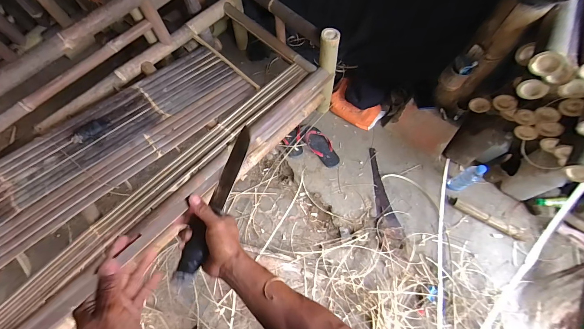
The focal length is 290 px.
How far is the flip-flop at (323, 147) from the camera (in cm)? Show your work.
Opposite edges: (307, 130), (338, 164)
Actual size: about 22.9 cm
Size in the image = sqrt((338 - 307)^2 + (164 - 130)^2) = 46 px
Depth = focal length * actual size / size in the image = 290 * 22.9 / 46 = 144.4 cm
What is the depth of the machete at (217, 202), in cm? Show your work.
Opposite edges: (242, 129), (183, 280)
Actual size: about 27.3 cm
Size in the image = sqrt((242 - 183)^2 + (280 - 129)^2) = 162 px
Depth = focal length * actual size / size in the image = 290 * 27.3 / 162 = 48.9 cm
